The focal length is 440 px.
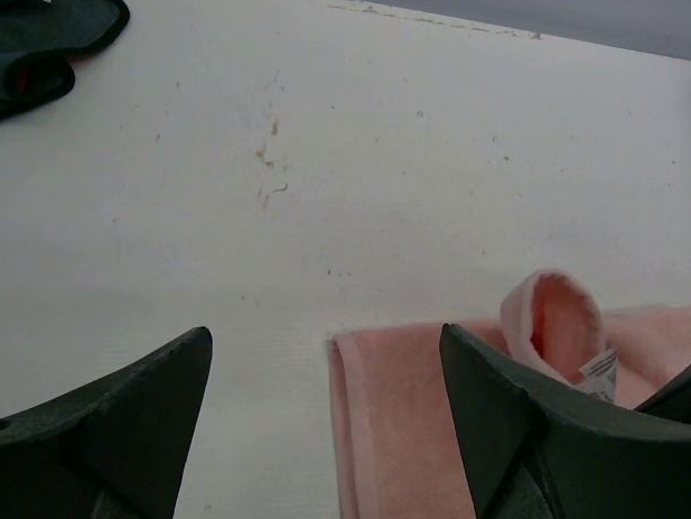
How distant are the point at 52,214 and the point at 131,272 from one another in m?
0.081

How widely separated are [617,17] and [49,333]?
0.764 m

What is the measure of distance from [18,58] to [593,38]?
27.09 inches

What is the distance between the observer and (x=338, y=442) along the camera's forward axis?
0.338 meters

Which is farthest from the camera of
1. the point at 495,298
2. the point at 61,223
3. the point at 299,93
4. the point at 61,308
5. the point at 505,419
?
the point at 299,93

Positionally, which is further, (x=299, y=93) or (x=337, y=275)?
(x=299, y=93)

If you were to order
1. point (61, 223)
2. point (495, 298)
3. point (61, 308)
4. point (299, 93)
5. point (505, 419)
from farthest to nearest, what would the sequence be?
1. point (299, 93)
2. point (495, 298)
3. point (61, 223)
4. point (61, 308)
5. point (505, 419)

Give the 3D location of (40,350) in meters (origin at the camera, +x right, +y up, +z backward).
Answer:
(-0.221, -0.066, -0.317)

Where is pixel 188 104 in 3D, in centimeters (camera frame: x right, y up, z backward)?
(-15.0, 14.8, -41.7)

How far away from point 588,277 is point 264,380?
0.344 meters

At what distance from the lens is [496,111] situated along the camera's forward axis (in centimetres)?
50.5

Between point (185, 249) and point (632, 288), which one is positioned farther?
point (632, 288)

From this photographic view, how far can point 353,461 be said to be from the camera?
1.102 feet

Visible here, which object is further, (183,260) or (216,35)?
(216,35)

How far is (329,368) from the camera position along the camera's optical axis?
358mm

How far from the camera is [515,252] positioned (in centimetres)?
44.0

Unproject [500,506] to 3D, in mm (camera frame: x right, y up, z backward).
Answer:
(34, -54, -94)

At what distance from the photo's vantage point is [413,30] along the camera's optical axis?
20.58 inches

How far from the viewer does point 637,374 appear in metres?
0.420

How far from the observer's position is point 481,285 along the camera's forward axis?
41.8 centimetres

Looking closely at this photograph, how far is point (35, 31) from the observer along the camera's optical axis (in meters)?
0.396

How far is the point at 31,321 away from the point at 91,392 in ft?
0.967

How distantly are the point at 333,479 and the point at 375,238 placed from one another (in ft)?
0.677
